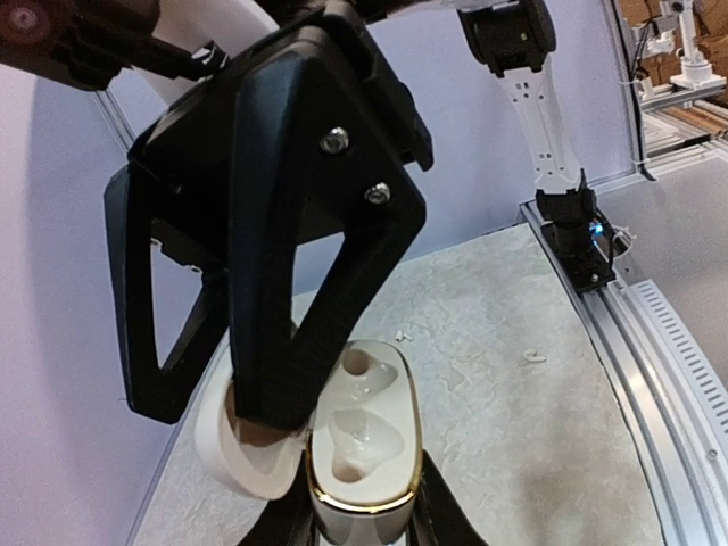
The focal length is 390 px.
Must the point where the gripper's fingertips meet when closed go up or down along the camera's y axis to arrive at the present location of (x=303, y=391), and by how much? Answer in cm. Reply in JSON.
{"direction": "up", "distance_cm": 2.7}

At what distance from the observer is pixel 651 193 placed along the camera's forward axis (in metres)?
0.602

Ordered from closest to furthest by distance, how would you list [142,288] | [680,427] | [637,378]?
[142,288] → [680,427] → [637,378]

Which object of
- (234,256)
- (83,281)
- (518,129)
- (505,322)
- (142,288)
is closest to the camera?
(234,256)

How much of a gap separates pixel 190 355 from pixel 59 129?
0.778 meters

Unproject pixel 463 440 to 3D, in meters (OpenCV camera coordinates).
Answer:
(0.121, 0.203, 0.414)

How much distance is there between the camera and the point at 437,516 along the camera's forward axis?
0.212ft

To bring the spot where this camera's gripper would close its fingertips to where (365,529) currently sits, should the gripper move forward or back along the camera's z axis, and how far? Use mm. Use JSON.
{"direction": "back", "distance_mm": 31}

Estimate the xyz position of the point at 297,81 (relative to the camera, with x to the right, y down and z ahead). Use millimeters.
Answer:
(-13, -39, 74)

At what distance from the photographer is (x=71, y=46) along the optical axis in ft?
0.219

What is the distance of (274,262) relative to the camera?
7.4cm

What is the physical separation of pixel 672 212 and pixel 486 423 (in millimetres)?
513

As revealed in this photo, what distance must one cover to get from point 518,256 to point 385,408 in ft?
2.078

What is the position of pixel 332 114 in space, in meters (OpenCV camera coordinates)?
(-0.006, -0.034, 0.082)

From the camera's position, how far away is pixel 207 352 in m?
0.117

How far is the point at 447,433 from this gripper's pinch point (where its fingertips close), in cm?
38.3

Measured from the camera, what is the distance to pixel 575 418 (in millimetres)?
368

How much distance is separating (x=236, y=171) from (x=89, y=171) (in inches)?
30.97

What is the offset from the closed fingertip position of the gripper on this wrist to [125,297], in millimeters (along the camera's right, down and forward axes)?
(-66, -44, 2)

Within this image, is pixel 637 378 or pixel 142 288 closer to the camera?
pixel 142 288

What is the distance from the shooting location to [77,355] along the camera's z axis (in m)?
0.520

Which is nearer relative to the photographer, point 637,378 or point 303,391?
point 303,391

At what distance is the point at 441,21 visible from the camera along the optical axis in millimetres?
588

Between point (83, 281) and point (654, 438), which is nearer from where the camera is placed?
point (654, 438)

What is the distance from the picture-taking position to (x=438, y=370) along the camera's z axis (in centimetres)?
52.2

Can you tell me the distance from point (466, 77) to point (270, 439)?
2.370 ft

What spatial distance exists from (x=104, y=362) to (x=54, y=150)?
0.413m
